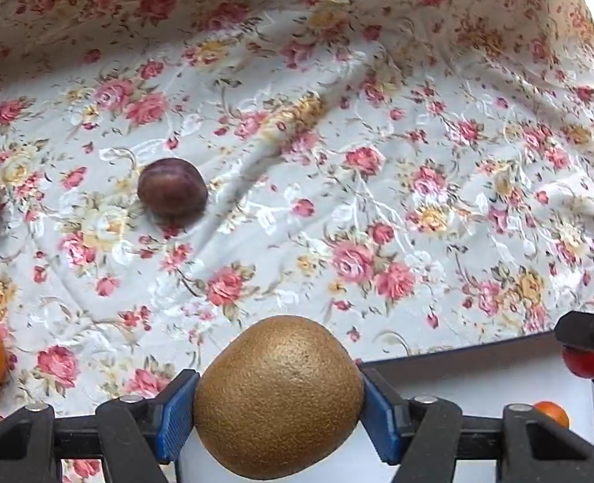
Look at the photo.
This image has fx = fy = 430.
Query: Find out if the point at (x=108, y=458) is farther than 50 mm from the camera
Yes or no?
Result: Yes.
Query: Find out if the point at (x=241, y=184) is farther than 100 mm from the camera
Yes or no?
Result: Yes.
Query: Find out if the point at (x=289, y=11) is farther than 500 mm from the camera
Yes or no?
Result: No.
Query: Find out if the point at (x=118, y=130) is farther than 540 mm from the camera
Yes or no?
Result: No.
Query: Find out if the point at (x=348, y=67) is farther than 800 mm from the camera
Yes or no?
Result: No.
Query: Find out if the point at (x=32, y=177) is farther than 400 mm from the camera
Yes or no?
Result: No.
